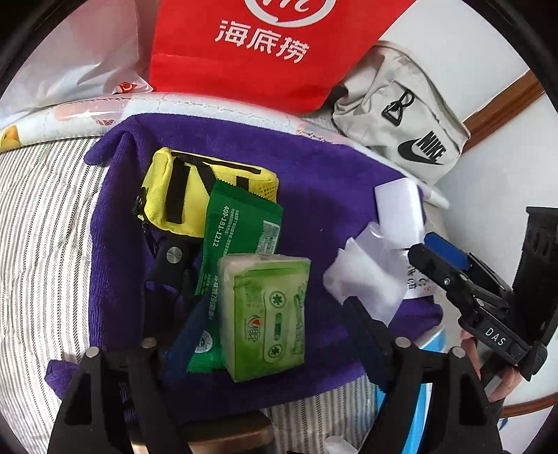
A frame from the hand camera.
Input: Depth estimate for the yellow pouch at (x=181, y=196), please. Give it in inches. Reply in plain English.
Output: In this image, the depth of the yellow pouch at (x=181, y=196) is roughly 5.3 inches.
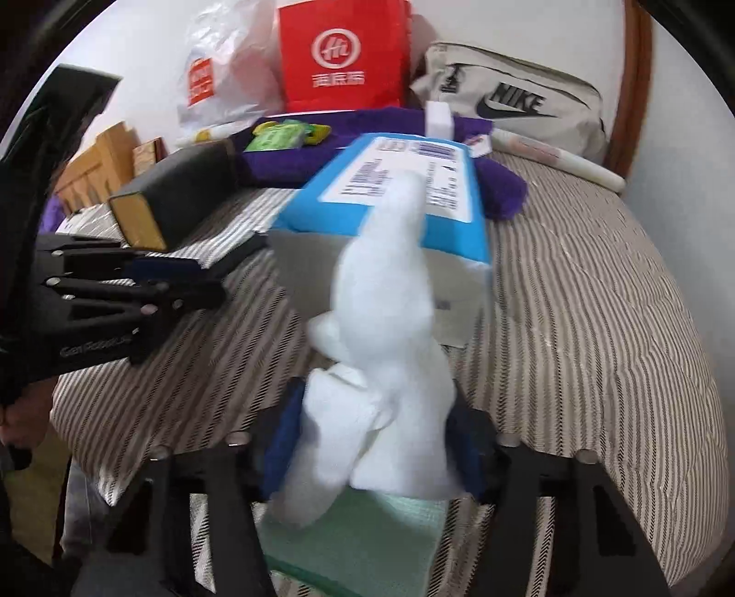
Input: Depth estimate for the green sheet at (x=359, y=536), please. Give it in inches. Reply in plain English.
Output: In this image, the depth of the green sheet at (x=359, y=536) is roughly 3.3 inches.
